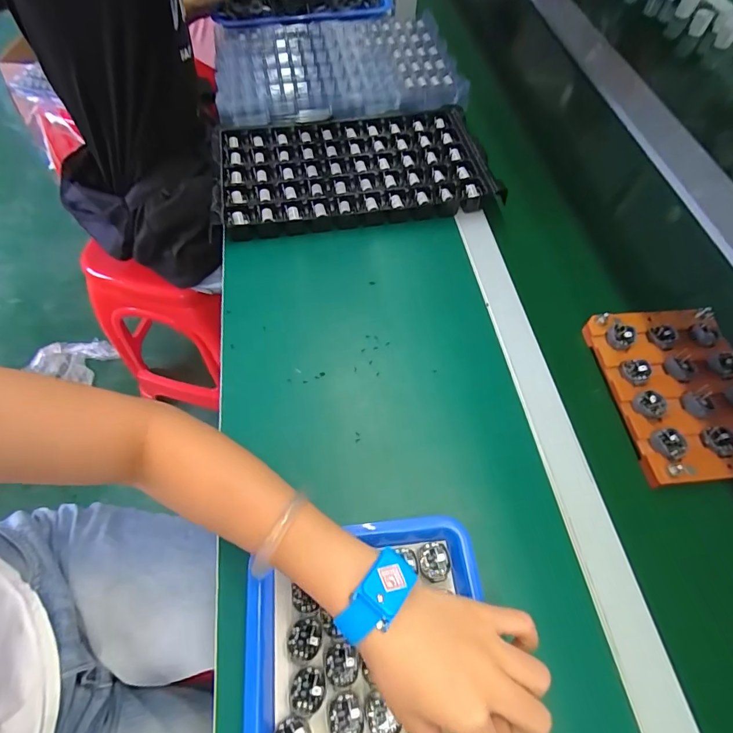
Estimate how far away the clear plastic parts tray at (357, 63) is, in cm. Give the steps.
Edge pixels: (216, 78), (455, 63)
Physical size ≈ 37.2 cm
Size in pixels = √((455 - 216)² + (78 - 63)²) = 239 px
Focal length ≈ 430 px
Depth = focal length × physical size / size in pixels = 430 × 37.2 / 239 = 66.9 cm
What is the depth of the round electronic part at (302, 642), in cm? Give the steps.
Edge pixels: (304, 617), (304, 662)
Physical size ≈ 3.3 cm
Size in pixels = 662 - 617 = 45 px
Depth = focal length × physical size / size in pixels = 430 × 3.3 / 45 = 31.5 cm
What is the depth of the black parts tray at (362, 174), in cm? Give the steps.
Edge pixels: (221, 186), (486, 159)
Physical size ≈ 35.9 cm
Size in pixels = √((486 - 221)² + (186 - 159)²) = 266 px
Depth = focal length × physical size / size in pixels = 430 × 35.9 / 266 = 58.0 cm
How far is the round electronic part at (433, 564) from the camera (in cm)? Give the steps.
Edge pixels: (434, 541), (434, 583)
Physical size ≈ 3.4 cm
Size in pixels = 583 - 541 = 42 px
Depth = focal length × physical size / size in pixels = 430 × 3.4 / 42 = 34.8 cm
